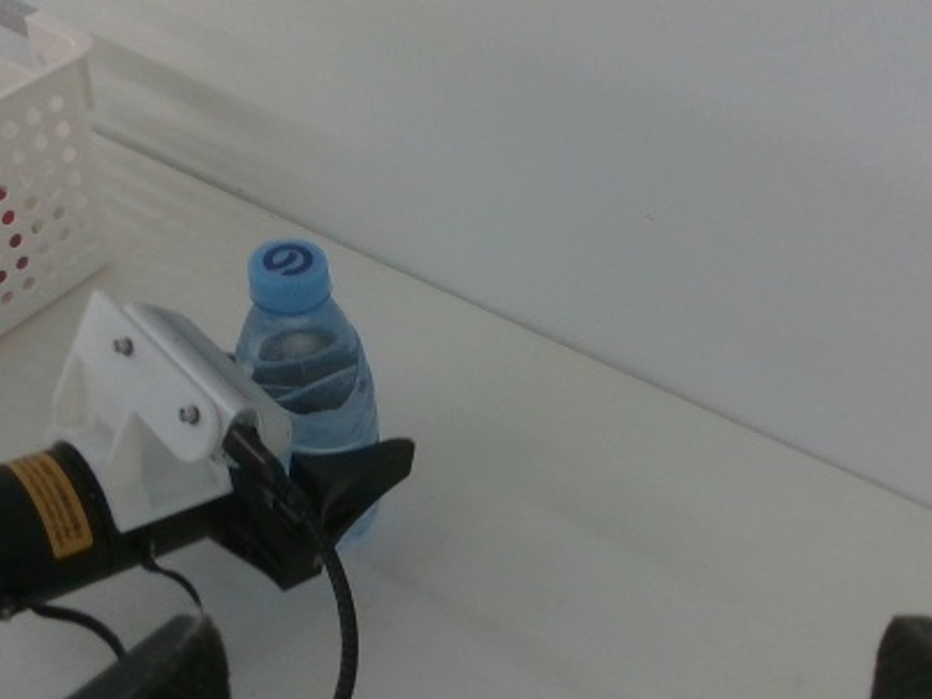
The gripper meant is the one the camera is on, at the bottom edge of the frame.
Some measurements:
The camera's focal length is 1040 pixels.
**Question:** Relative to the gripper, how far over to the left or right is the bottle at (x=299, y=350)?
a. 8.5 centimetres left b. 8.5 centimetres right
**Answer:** a

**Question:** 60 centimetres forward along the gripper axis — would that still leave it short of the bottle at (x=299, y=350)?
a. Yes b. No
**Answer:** b

